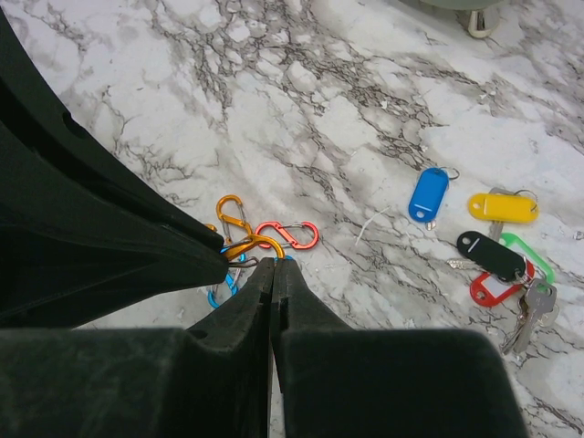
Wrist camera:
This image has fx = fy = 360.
Query: Looking at the picture, what's the actual width of the black tag?
Result: For the black tag, the width is 0.022 meters.
Query: Does the width of the yellow key at (485, 205) exceed 0.05 meters? True or false?
Result: false
Query: Kindly provide the distance between the yellow key at (485, 205) and the black tag at (497, 259).
Result: A string stretched from the yellow key at (485, 205) to the black tag at (497, 259) would measure 0.044 meters.
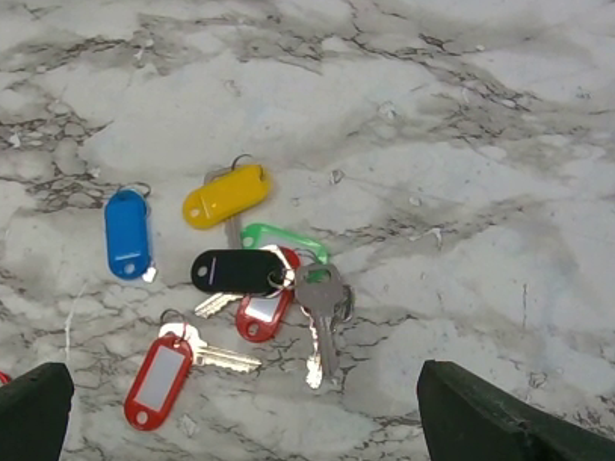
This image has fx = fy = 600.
Query: Looking at the picture, what's the actual width of the blue key at (124, 213)?
Result: For the blue key at (124, 213), the width is 0.023 meters.
Query: Kindly provide the distance between the silver key at (204, 354) and the black tag at (222, 271).
Result: A string stretched from the silver key at (204, 354) to the black tag at (222, 271) would measure 0.042 meters.
